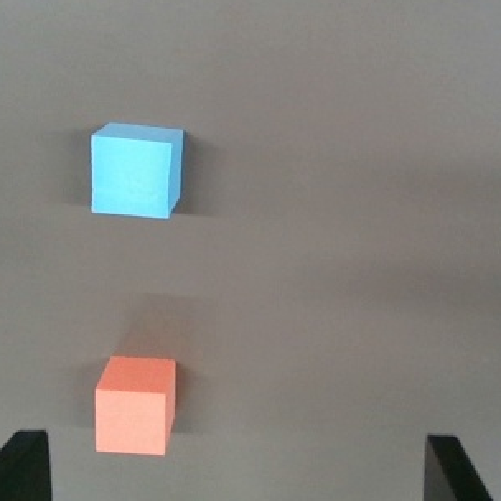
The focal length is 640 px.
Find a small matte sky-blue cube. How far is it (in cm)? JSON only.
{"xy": [137, 160], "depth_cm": 48.3}
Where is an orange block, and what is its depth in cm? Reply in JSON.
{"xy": [137, 386], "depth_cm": 56.1}
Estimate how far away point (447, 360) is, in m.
0.608
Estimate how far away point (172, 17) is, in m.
0.511
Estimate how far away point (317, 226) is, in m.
0.566
